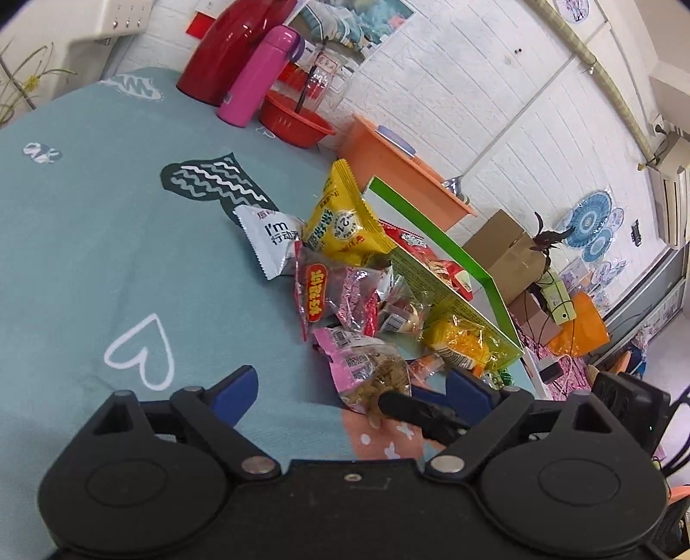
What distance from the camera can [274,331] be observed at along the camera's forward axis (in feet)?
0.74

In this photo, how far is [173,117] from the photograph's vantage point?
0.35 metres

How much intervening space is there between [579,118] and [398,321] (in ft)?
3.34

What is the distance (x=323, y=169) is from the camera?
56.6cm

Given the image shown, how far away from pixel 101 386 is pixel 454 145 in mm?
894

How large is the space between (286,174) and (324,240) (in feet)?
0.81

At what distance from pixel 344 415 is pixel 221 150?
358 millimetres

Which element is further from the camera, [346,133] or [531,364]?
[531,364]

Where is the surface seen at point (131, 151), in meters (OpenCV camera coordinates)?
(-0.228, -0.147, 0.247)

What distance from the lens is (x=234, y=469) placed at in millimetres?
56

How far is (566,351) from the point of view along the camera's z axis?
119.6cm

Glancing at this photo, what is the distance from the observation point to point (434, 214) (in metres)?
0.62

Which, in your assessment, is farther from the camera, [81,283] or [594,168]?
[594,168]

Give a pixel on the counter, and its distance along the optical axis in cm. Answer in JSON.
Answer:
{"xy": [86, 259], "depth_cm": 15.2}

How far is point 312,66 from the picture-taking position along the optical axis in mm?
514

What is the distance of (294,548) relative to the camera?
38 millimetres

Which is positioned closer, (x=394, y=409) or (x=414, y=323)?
(x=394, y=409)

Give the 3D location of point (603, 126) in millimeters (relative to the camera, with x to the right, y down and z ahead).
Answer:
(884, -595, 751)
